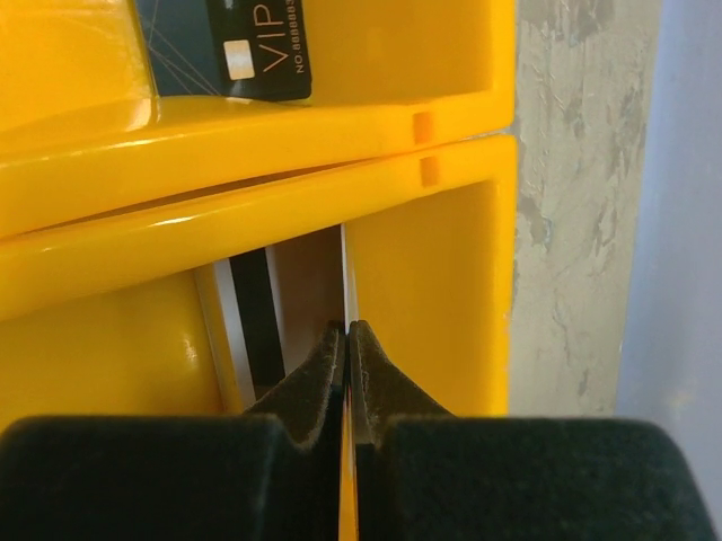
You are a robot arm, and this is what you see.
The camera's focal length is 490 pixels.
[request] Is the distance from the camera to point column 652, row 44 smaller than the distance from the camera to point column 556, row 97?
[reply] No
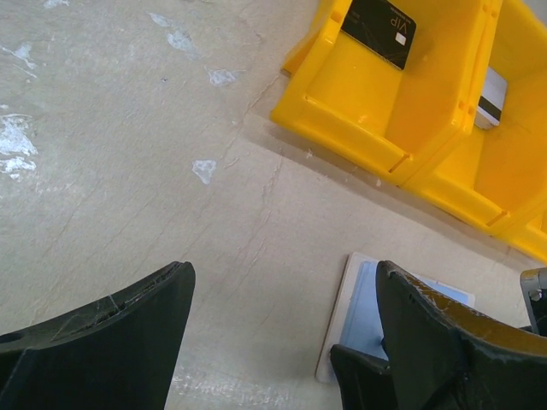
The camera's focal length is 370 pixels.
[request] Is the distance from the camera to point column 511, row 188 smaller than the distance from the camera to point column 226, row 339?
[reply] No
